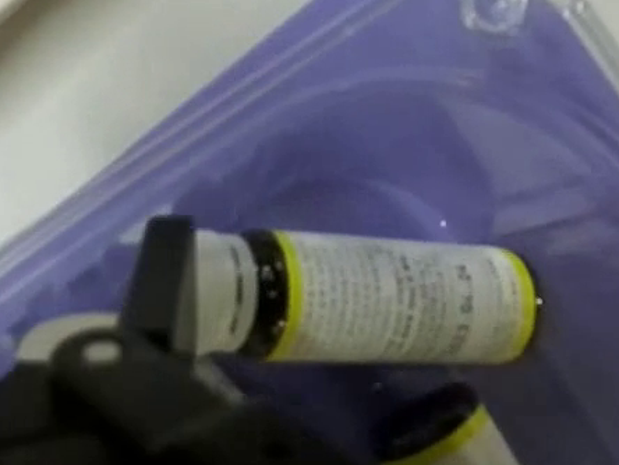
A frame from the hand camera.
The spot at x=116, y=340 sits 11.8 cm from the camera.
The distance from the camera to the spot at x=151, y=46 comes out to 21.6 cm.
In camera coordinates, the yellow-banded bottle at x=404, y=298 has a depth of 19.2 cm.
